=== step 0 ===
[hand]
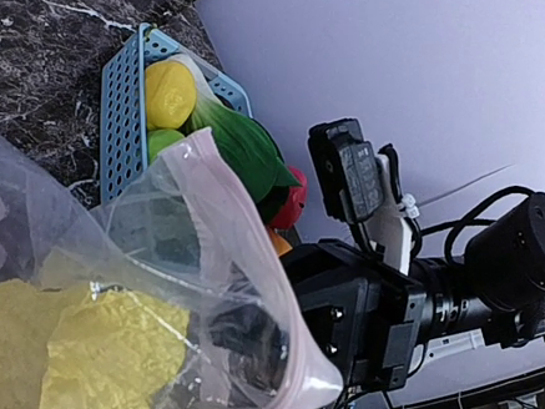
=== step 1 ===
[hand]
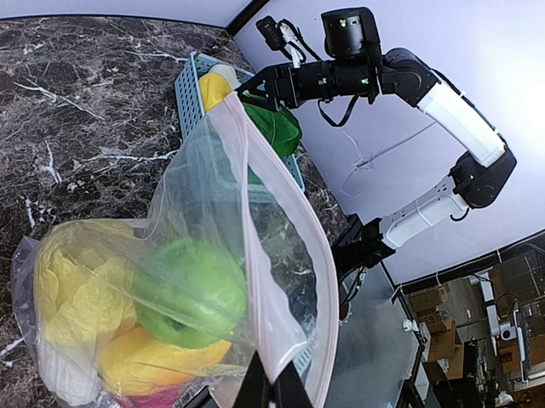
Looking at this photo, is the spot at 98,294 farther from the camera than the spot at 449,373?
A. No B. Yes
A
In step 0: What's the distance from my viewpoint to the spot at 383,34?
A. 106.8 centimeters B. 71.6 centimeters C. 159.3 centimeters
B
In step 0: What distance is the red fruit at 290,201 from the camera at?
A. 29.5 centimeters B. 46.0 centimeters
B
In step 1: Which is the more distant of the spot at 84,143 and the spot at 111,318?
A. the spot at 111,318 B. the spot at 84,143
B
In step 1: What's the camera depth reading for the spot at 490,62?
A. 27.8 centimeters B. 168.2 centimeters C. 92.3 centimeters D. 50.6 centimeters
D
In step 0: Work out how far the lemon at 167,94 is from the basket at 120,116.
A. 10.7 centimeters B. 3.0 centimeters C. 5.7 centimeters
C
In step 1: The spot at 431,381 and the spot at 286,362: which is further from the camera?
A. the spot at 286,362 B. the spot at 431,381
B
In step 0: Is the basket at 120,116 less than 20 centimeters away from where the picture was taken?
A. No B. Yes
A
